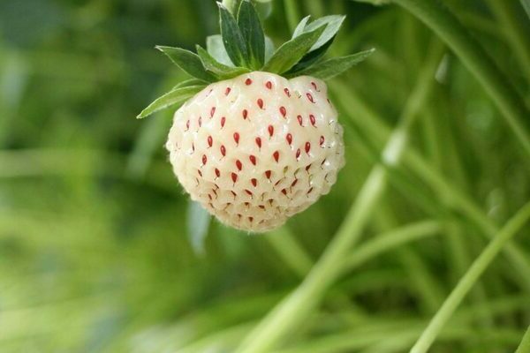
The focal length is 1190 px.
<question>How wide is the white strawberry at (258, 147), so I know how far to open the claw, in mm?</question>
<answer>25 mm.</answer>
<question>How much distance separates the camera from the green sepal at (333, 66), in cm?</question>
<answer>17.5 cm.</answer>
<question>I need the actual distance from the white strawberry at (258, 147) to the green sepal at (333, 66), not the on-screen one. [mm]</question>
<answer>18 mm.</answer>
